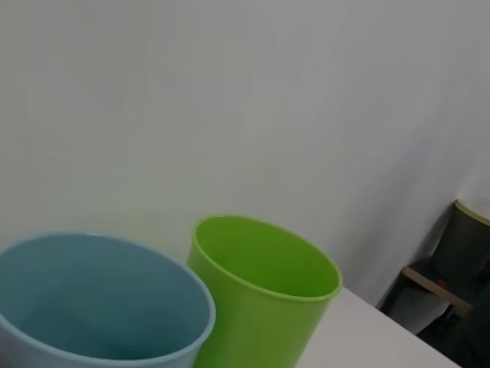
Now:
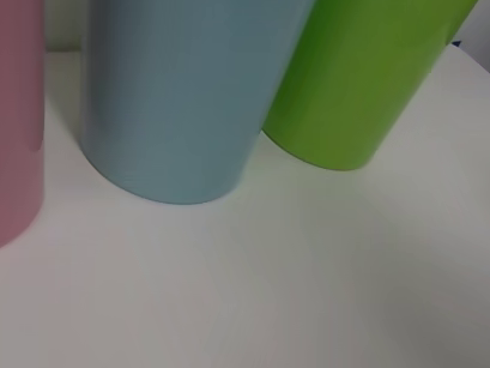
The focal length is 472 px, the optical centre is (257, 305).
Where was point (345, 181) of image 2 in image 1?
out of view
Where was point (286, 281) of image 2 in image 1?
out of view
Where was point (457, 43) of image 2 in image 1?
hidden
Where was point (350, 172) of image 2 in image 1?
out of view
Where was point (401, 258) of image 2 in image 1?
out of view
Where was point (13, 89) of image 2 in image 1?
out of view
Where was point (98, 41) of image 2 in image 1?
out of view
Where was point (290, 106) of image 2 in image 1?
out of view
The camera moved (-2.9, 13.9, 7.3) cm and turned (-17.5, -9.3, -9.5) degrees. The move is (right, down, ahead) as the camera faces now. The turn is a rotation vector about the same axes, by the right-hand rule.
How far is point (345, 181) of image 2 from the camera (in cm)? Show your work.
In image 1: out of view, so can't triangulate
Estimated depth ≈ 50.3 cm
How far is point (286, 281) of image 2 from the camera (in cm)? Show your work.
In image 1: out of view, so can't triangulate
Estimated depth ≈ 38.8 cm
